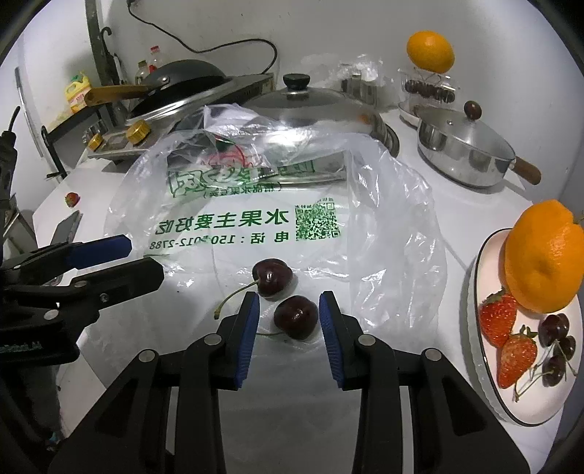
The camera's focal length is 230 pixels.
What is the direct line distance between the point at (445, 249) and the point at (257, 166)?
A) 8.3 inches B) 11.9 inches
A) 8.3 inches
What's the 3D distance the point at (358, 421) to the point at (404, 265)?
A) 2.2 inches B) 4.0 inches
B) 4.0 inches
Does the point at (227, 58) appear closer to the camera than the point at (358, 421) in this picture?
A) No B) Yes
A) No
Is the point at (293, 362) nearer the camera than the point at (246, 304) is?
A) Yes B) No
B) No
How far back from the lens is the point at (257, 166)?
A) 14.9 inches B) 9.4 inches C) 38.1 inches D) 23.9 inches
B) 9.4 inches
Does the gap between the lens and the point at (404, 265) exceed 3 inches?
A) Yes B) No
A) Yes
What distance is the point at (445, 249) from the camera at?
A) 1.7 inches B) 0.9 inches C) 3.4 inches D) 6.8 inches
D) 6.8 inches
